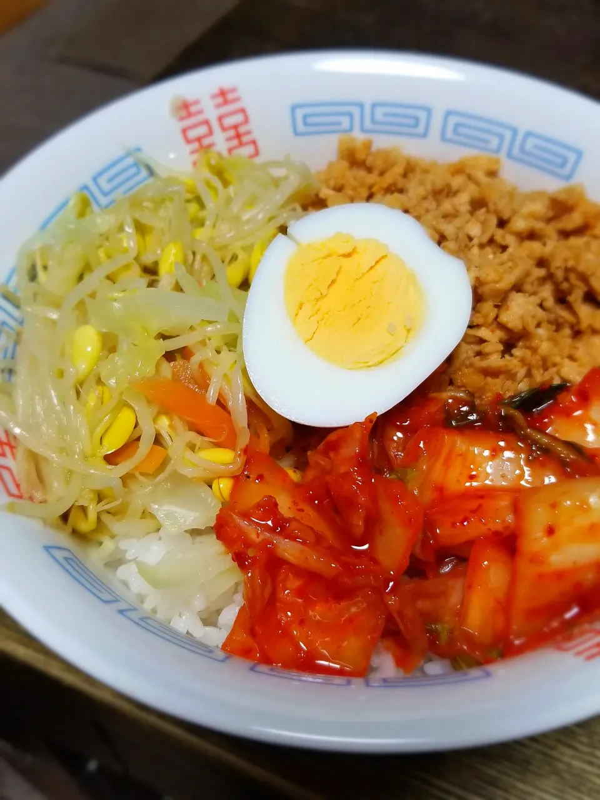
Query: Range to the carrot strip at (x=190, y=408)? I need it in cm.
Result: 17.9 cm
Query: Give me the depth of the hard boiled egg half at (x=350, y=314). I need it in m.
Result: 0.185 m
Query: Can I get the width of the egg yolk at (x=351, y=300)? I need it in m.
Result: 0.029 m
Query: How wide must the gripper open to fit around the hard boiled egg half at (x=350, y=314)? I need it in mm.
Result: 41 mm
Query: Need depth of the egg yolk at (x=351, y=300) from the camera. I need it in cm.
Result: 18.6 cm
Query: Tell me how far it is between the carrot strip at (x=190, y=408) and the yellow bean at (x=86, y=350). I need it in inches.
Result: 0.9 in
